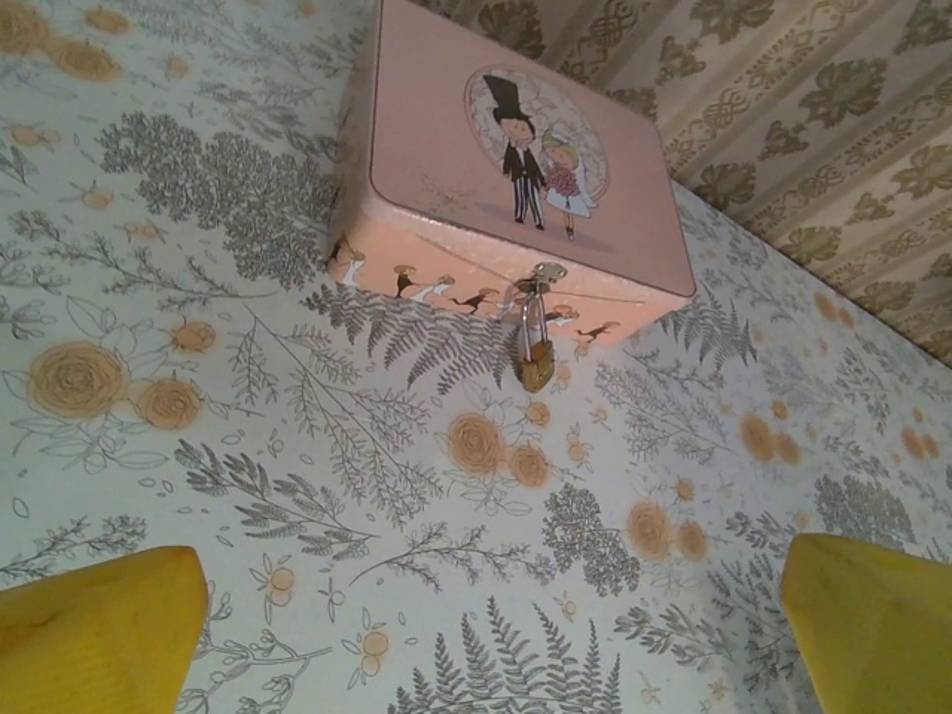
[INFO] side shift to align with the brass padlock (cm): right: 3.5
[INFO] end effector approach offset of the brass padlock (cm): 28.5
[INFO] gap fingertips the pink tin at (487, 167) (cm): 29.8
